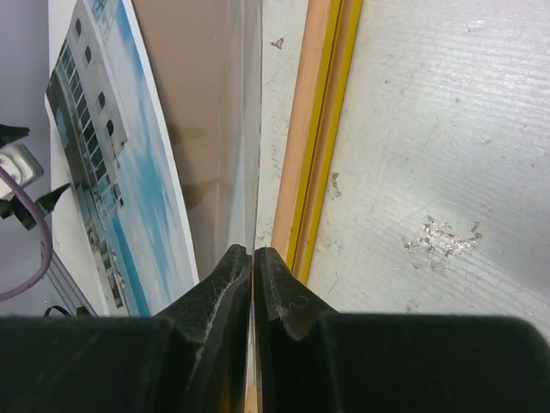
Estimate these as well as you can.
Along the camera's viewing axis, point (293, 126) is 213mm out.
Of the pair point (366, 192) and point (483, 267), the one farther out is point (366, 192).
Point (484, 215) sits 171mm from the camera.
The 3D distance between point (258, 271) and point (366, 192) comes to 113mm.
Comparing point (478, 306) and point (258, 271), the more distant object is point (478, 306).
